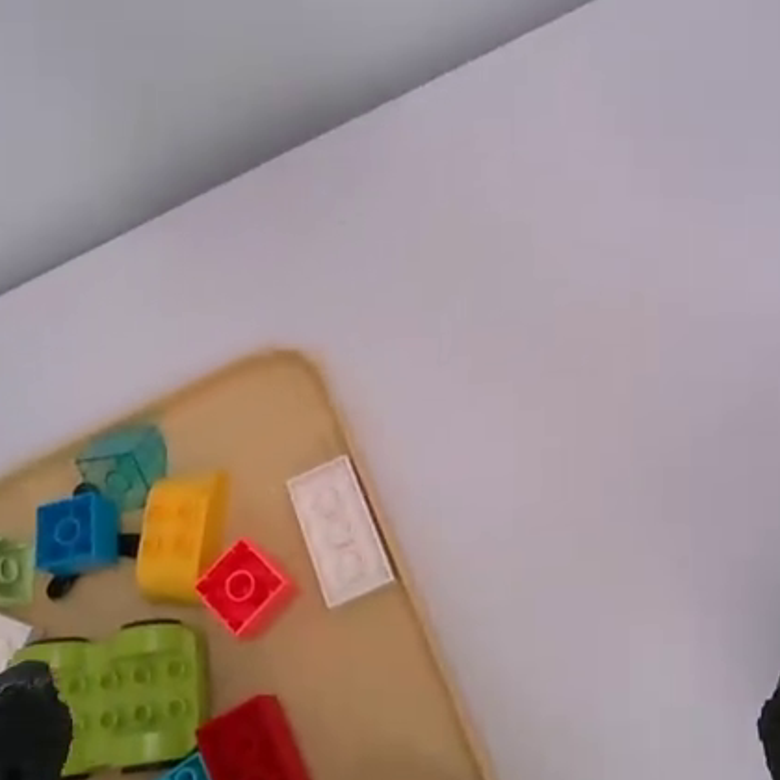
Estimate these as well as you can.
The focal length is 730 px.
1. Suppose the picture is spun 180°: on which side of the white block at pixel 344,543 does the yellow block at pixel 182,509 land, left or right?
Right.
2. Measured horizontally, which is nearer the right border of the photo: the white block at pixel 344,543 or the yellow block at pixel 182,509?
The white block.
